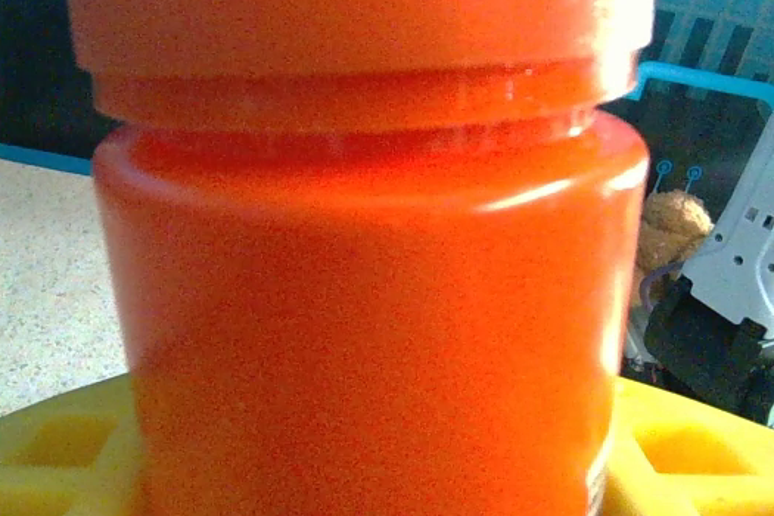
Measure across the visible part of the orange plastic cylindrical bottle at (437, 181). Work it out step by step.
Physical size: about 5.0 cm
Edges: (96, 181), (642, 181)
Size in the image = 642 - 96 = 546 px
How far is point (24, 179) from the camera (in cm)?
65.1
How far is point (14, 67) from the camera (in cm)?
69.2
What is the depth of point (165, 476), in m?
0.06
